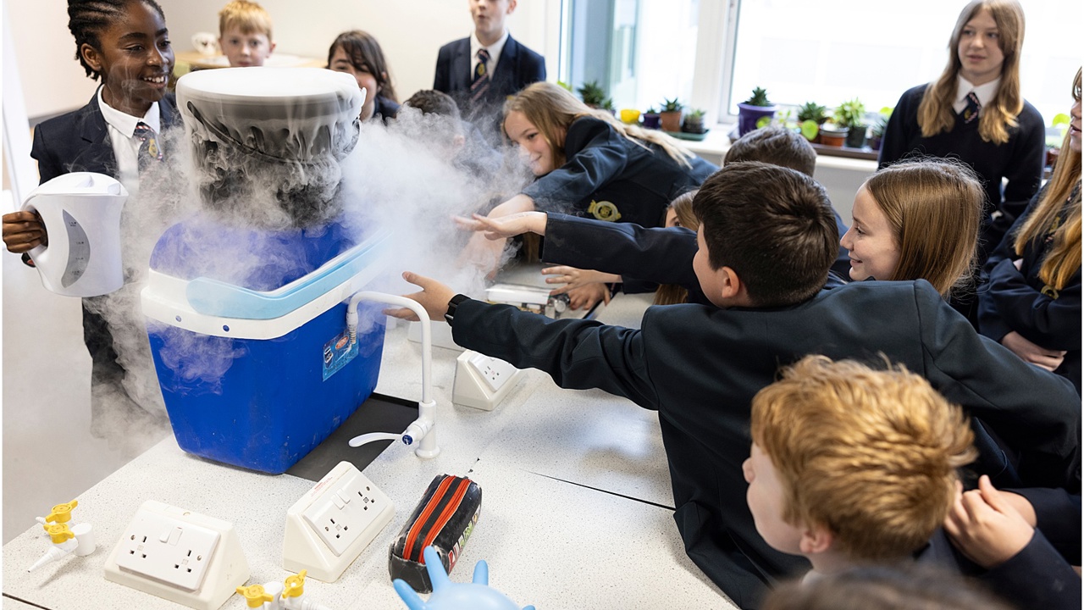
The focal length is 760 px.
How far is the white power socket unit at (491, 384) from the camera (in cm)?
152.5
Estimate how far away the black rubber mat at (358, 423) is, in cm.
143.1
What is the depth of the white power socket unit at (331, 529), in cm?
110.5
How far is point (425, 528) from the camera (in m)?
1.093
